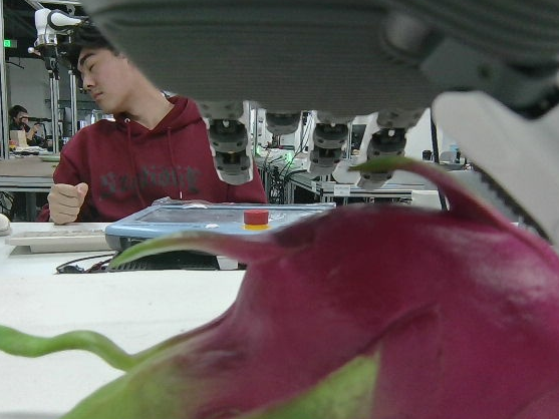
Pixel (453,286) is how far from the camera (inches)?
4.2 in.
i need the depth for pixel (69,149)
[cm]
114.7 cm.
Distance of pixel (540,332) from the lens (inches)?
4.9 in.
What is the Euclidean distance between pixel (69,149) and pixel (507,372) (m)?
1.190 m.
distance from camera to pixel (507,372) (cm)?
12.3 cm.
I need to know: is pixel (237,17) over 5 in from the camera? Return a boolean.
False
